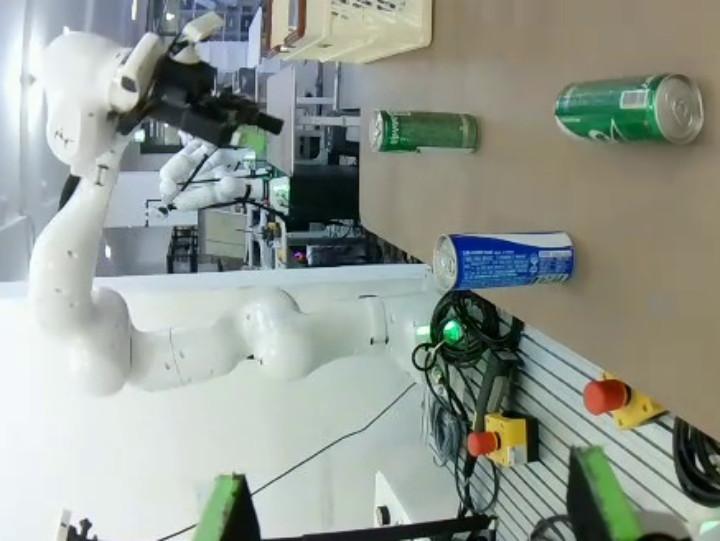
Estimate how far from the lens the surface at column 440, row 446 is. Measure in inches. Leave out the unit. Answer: 46.9
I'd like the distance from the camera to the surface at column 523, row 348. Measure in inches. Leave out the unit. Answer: 36.2
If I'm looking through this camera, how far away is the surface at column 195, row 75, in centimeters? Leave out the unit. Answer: 69.0
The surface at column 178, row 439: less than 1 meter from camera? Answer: no
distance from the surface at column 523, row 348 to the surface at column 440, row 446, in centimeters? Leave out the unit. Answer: 37.4
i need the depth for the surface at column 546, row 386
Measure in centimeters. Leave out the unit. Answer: 85.4
